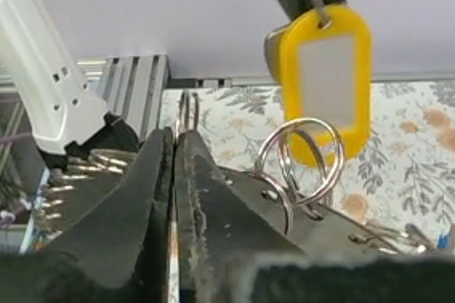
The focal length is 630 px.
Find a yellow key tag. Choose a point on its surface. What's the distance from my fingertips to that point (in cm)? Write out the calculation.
Where the fingertips would meet: pixel (177, 141), depth ~ 14.9 cm
Yellow key tag: pixel (322, 76), depth ~ 15.2 cm
Forward = object depth - fingertip depth = 15.2 - 14.9 = 0.3 cm
Right of the fingertips ~ 3.5 cm
Down from the fingertips ~ -1.5 cm
Straight-line distance = sqrt(forward**2 + right**2 + down**2) = sqrt(0.3**2 + 3.5**2 + (-1.5)**2) = 3.8 cm
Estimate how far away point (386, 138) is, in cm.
75.0
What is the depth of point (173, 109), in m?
0.836
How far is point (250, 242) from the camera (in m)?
0.082
